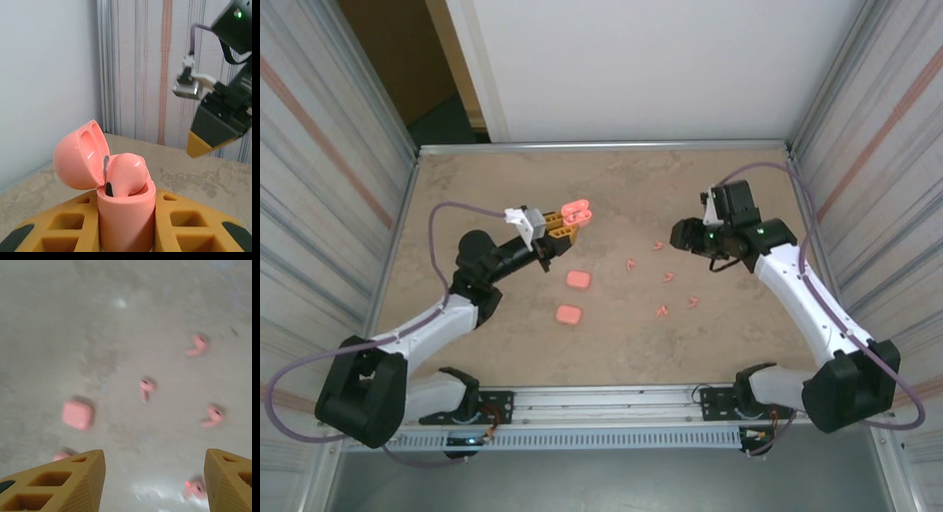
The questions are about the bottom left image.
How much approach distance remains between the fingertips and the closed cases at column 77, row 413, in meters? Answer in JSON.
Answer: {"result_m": 0.218}
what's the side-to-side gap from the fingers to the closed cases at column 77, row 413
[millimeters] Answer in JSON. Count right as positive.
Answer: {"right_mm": -132}
